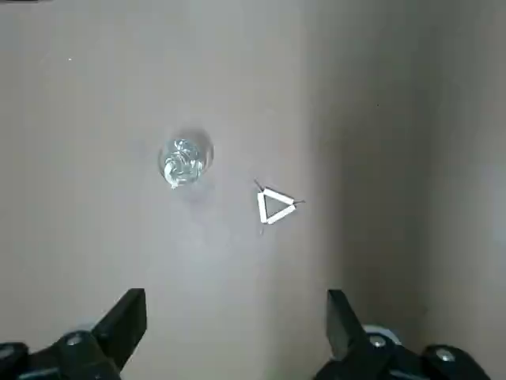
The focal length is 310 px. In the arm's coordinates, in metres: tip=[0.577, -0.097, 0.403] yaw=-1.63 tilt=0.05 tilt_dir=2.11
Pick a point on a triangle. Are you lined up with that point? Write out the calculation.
Triangle: at (274, 206)
Going straight down, the gripper lands at: (262, 188)
Offset right in the image ≈ 0.023 m
Offset up in the image ≈ -0.033 m
Image right, in the arm's axes = (cos(yaw), sin(yaw)) = (cos(-1.63), sin(-1.63)) = (-0.059, -0.998)
Image up, in the arm's axes = (-sin(yaw), cos(yaw)) = (0.998, -0.059)
Move = offset right × image right + offset up × image up = 0.023 × (-0.059, -0.998) + (-0.033) × (0.998, -0.059) = (-0.034, -0.021) m
Goal = tip + move = (0.577, -0.097) + (-0.034, -0.021) = (0.543, -0.118) m
Length of the move = √((-0.034)² + (-0.021)²) = 0.040 m
Lined up (within 0.02 m)? 0.040 ≥ 0.02, so no
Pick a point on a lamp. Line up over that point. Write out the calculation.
Lamp: at (183, 161)
Going straight down, the gripper lands at: (262, 188)
Offset right in the image ≈ -0.129 m
Offset up in the image ≈ 0.051 m
Image right, in the arm's axes = (cos(yaw), sin(yaw)) = (cos(-1.63), sin(-1.63)) = (-0.059, -0.998)
Image up, in the arm's axes = (-sin(yaw), cos(yaw)) = (0.998, -0.059)
Move = offset right × image right + offset up × image up = -0.129 × (-0.059, -0.998) + 0.051 × (0.998, -0.059) = (0.059, 0.126) m
Goal = tip + move = (0.577, -0.097) + (0.059, 0.126) = (0.636, 0.029) m
Length of the move = √(0.059² + 0.126²) = 0.139 m
Lined up to begin with (within 0.02 m)? 0.139 ≥ 0.02, so no
